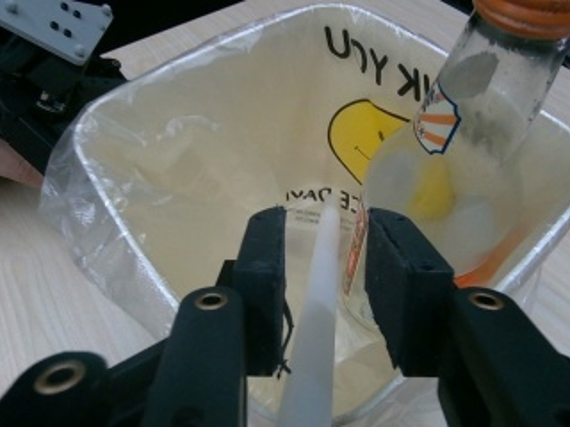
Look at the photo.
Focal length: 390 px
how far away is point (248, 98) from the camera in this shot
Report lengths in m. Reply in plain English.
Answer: From the viewpoint of this photo, point (248, 98) is 0.204 m away.
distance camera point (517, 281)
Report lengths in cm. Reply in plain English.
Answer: Relative to the camera, point (517, 281) sits at a depth of 11.2 cm.
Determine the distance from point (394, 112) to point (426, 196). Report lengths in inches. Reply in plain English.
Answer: Going straight from point (394, 112) to point (426, 196) covers 3.5 in.
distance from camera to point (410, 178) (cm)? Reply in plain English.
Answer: Point (410, 178) appears at a camera distance of 13.9 cm.
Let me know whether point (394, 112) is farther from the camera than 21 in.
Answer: Nope
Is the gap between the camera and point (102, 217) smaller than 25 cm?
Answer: Yep
